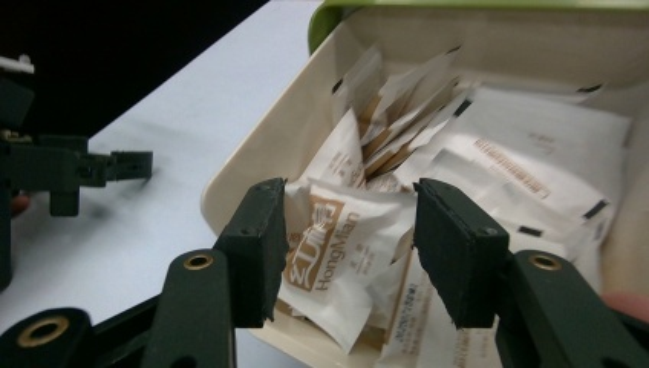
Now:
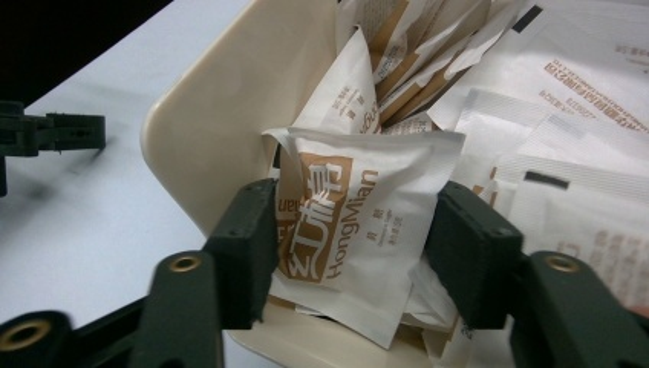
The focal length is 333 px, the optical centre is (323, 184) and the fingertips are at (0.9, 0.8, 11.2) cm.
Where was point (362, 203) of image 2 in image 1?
[347, 237]
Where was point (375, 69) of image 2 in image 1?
[363, 136]
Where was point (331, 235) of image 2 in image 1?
[322, 255]
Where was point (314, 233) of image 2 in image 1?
[310, 251]
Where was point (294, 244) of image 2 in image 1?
[295, 257]
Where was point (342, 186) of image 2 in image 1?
[333, 220]
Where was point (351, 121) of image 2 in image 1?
[341, 178]
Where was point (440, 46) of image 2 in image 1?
[407, 125]
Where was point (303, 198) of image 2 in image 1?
[307, 227]
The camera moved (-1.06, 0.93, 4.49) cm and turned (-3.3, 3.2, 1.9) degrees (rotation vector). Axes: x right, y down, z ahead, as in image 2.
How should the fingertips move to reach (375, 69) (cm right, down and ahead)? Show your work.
Same point in image 1: (363, 136)
Lens distortion: small
Corrected for the turn = (363, 136) rotated by (3.3, -3.2, -1.9) degrees = (343, 116)
Parallax in y = 116 - 69 = 47 px
Pixels from centre = 116 - 184 = -68 px
Depth = (focal length * move down - pixels from centre * move ahead) / parallax = (333 * 0.93 - (-68) * 4.49) / 47 = (309.69 - (-305.32)) / 47 = 615.01 / 47 = 13.1 cm
Right of the camera = (x - centre x) * depth / focal length = (375 - 323) * 13.1 / 333 = 2.0 cm
Down from the camera = (y - centre y) * depth / focal length = (69 - 184) * 13.1 / 333 = -4.5 cm
From the fingertips = (right, down, depth) - fingertips = (2.0, -4.5, 13.1) - (0.9, 0.8, 11.2) = (1.1, -5.3, 1.9) cm
If I closed now, would that point be between the fingertips? no
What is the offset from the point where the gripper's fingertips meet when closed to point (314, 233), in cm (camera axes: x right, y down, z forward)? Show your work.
Same point in image 1: (310, 251)
Lens distortion: small
Corrected for the turn = (310, 251) rotated by (3.3, -3.2, -1.9) degrees = (293, 232)
Parallax in x = 293 - 314 = -21 px
Pixels from centre = 293 - 323 = -30 px
Depth = (focal length * move right - pixels from centre * move ahead) / parallax = (333 * (-1.06) - (-30) * 4.49) / (-21) = (-352.98 - (-134.7)) / (-21) = -218.28 / (-21) = 10.4 cm
Right of the camera = (x - centre x) * depth / focal length = (314 - 323) * 10.4 / 333 = -0.3 cm
Down from the camera = (y - centre y) * depth / focal length = (233 - 184) * 10.4 / 333 = 1.5 cm
From the fingertips = (right, down, depth) - fingertips = (-0.3, 1.5, 10.4) - (0.9, 0.8, 11.2) = (-1.2, 0.7, -0.8) cm
If I closed now, would that point be between the fingertips? yes
